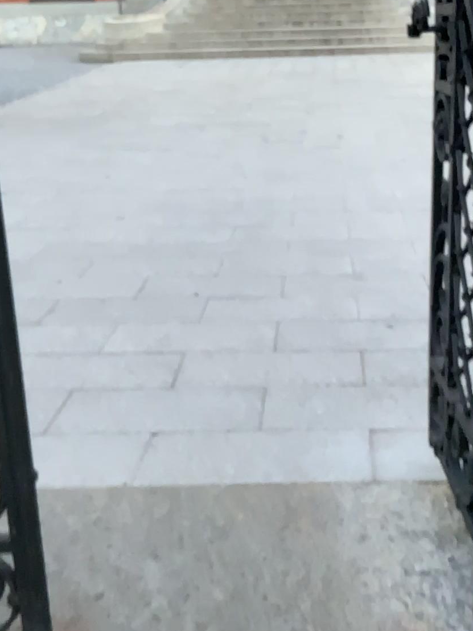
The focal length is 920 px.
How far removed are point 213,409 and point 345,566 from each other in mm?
875

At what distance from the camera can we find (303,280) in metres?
3.77

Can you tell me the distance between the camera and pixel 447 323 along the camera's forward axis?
201 centimetres

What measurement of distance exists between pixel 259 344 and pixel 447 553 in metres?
1.35

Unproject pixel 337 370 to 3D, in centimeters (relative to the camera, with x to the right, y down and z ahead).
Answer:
(32, 17, 288)

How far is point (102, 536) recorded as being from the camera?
6.62ft

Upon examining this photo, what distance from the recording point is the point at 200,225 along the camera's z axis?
15.3 ft

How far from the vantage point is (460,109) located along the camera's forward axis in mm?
1783

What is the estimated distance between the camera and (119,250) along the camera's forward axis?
4304 millimetres

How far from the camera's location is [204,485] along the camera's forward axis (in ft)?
7.29

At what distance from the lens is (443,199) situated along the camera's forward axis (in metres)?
1.96

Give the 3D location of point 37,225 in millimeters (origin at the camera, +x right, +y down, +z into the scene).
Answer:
(-1024, -469, 4809)

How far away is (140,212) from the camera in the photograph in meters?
4.97

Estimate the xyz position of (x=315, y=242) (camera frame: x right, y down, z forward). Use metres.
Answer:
(0.37, -0.35, 4.30)
